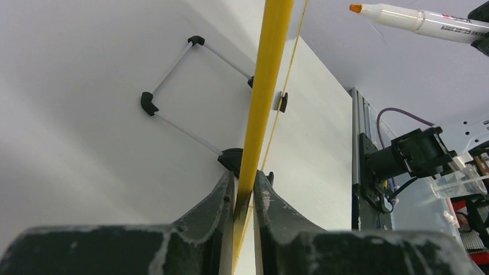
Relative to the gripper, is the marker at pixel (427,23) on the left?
no
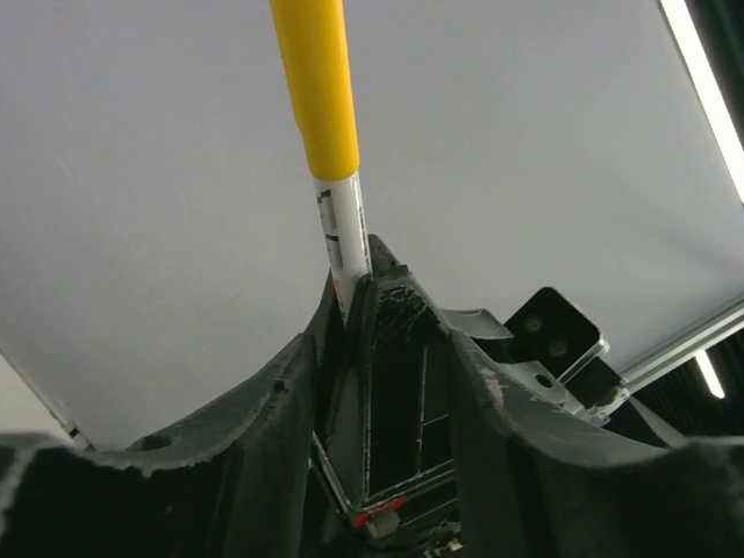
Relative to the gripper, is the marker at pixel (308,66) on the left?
yes
